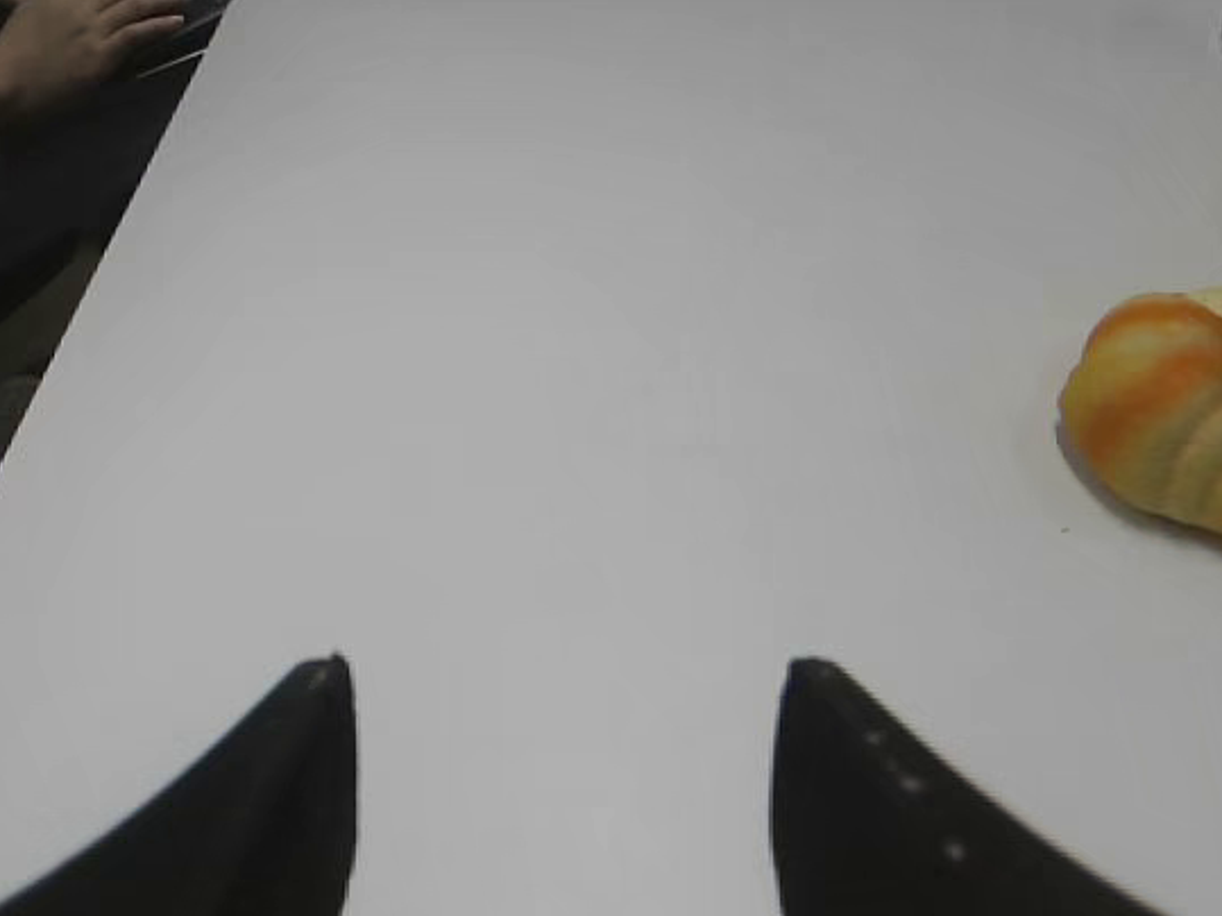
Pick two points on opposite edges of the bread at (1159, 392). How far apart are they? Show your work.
Actual size: about 7.0 cm
Edge pixels: (1159, 293), (1159, 518)
Size in the image = 518 - 293 = 225 px
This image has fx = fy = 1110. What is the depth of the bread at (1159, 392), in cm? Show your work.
Depth = focal length * actual size / size in the image = 1110 * 7.0 / 225 = 34.5 cm
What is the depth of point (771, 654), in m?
0.347
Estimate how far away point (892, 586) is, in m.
0.357
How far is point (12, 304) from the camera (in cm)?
89.5
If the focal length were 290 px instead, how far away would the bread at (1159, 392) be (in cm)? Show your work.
Depth = focal length * actual size / size in the image = 290 * 7.0 / 225 = 9.0 cm
